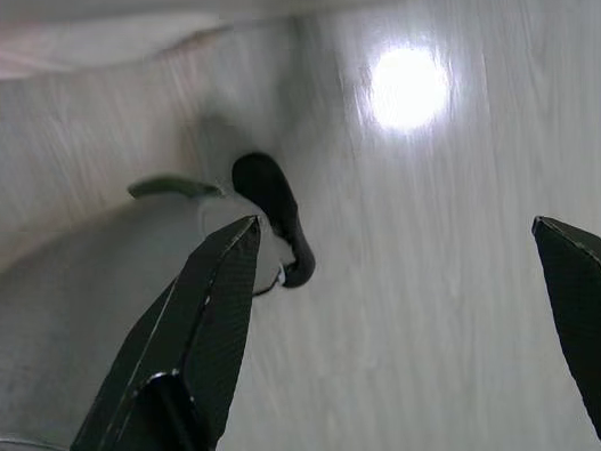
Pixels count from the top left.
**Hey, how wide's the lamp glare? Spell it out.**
Ten centimetres

